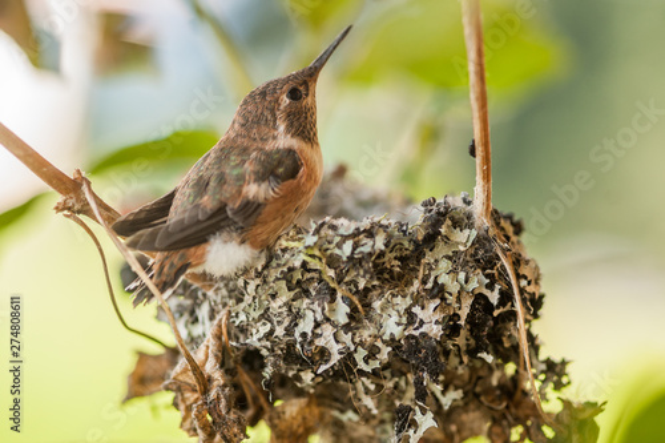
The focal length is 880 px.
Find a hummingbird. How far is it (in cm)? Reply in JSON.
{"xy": [237, 186], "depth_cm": 15.6}
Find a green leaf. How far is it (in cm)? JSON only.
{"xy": [160, 150], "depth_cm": 20.2}
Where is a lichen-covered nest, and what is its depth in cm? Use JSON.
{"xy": [374, 334], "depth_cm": 16.8}
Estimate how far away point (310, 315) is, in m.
0.17
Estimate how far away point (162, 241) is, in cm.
14.5
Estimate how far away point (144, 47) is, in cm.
25.2
